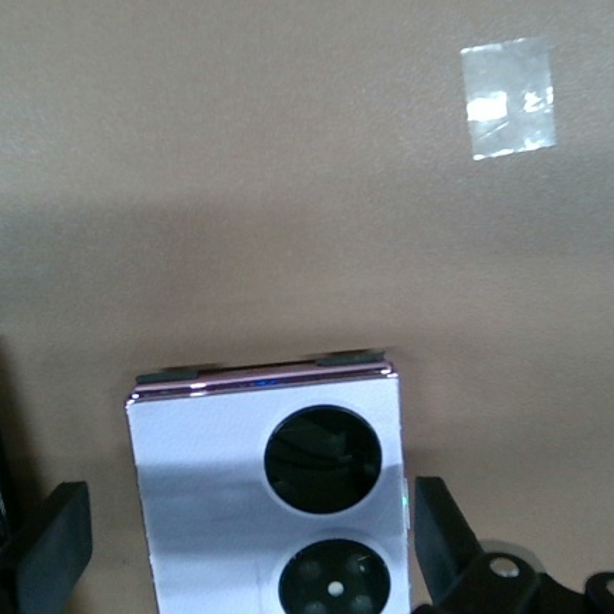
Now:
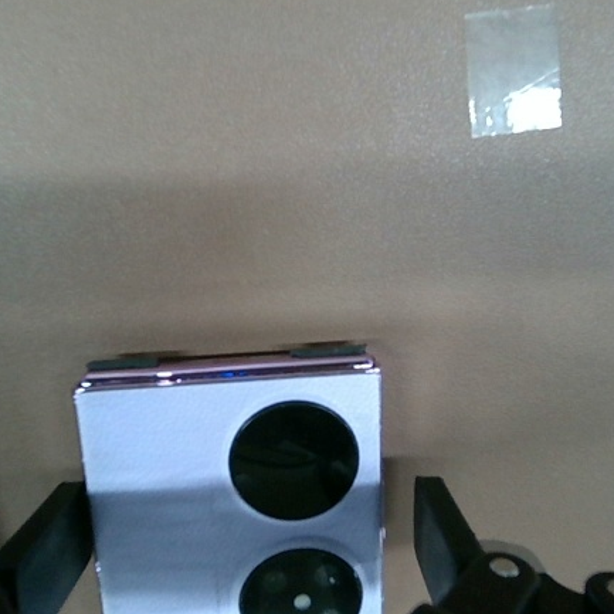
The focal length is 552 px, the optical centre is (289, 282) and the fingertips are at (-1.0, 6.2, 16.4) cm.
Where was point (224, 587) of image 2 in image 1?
[264, 576]
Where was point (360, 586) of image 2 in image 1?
[388, 573]
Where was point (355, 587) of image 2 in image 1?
[383, 575]
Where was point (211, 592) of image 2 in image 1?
[253, 580]
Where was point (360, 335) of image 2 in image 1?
[379, 343]
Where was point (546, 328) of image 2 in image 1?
[553, 331]
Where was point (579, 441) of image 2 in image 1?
[590, 436]
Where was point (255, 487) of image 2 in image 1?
[289, 484]
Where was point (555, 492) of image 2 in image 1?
[569, 486]
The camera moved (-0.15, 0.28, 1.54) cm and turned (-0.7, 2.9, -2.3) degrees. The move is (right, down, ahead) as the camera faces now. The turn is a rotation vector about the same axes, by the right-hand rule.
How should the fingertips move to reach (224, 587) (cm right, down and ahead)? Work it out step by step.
In image 1: (264, 576)
Lens distortion: small
Without the rotation = (264, 576) rotated by (0.7, -2.9, 2.3) degrees = (225, 567)
Disparity in y = 567 - 587 = -20 px
Pixels from centre = 567 - 282 = 285 px
Depth = (focal length · move down - pixels from centre · move ahead) / disparity = (552 · 0.28 - 285 · 1.54) / (-20) = (154.56 - 438.9) / (-20) = -284.34 / (-20) = 14.2 cm
Right of the camera = (x - centre x) · depth / focal length = (224 - 289) · 14.2 / 552 = -1.7 cm
Down from the camera = (y - centre y) · depth / focal length = (587 - 282) · 14.2 / 552 = 7.8 cm
Offset = (right, down, depth) - fingertips = (-1.7, 7.8, 14.2) - (-1.0, 6.2, 16.4) = (-0.7, 1.6, -2.2) cm
If I closed now, would that point be between the fingertips? maybe
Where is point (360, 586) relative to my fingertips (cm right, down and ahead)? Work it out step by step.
In image 1: (388, 573)
Lens distortion: small
Without the rotation = (388, 573) rotated by (0.7, -2.9, 2.3) degrees = (347, 566)
Disparity in y = 566 - 586 = -20 px
Pixels from centre = 566 - 282 = 284 px
Depth = (focal length · move down - pixels from centre · move ahead) / disparity = (552 · 0.28 - 284 · 1.54) / (-20) = (154.56 - 437.36) / (-20) = -282.8 / (-20) = 14.1 cm
Right of the camera = (x - centre x) · depth / focal length = (360 - 289) · 14.1 / 552 = 1.8 cm
Down from the camera = (y - centre y) · depth / focal length = (586 - 282) · 14.1 / 552 = 7.8 cm
Offset = (right, down, depth) - fingertips = (1.8, 7.8, 14.1) - (-1.0, 6.2, 16.4) = (2.8, 1.6, -2.3) cm
If I closed now, would that point be between the fingertips? maybe
